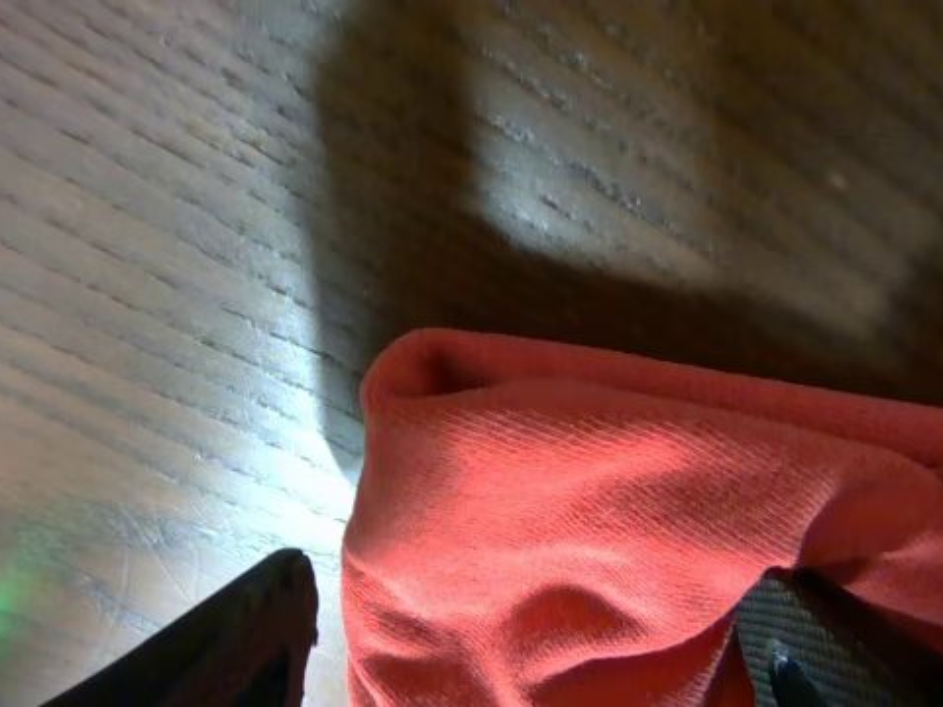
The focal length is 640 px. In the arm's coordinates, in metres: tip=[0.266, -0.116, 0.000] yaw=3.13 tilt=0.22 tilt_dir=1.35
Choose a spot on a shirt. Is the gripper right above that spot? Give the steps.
Shirt: pixel (678, 513)
Going straight down, the gripper lands at: (518, 580)
Offset right in the picture ≈ 0.020 m
Offset up in the picture ≈ 0.020 m
Picture right, in the arm's axes = (cos(yaw), sin(yaw)) = (cos(3.13), sin(3.13)) = (-1.000, 0.012)
Picture up, in the arm's axes = (-sin(yaw), cos(yaw)) = (-0.012, -1.000)
Move = offset right × picture right + offset up × picture up = 0.020 × (-1.000, 0.012) + 0.020 × (-0.012, -1.000) = (-0.020, -0.020) m
Goal = tip + move = (0.266, -0.116) + (-0.020, -0.020) = (0.246, -0.136) m
Length of the move = √((-0.020)² + (-0.020)²) = 0.028 m
Lined up (within 0.02 m)? 0.028 ≥ 0.02, so no
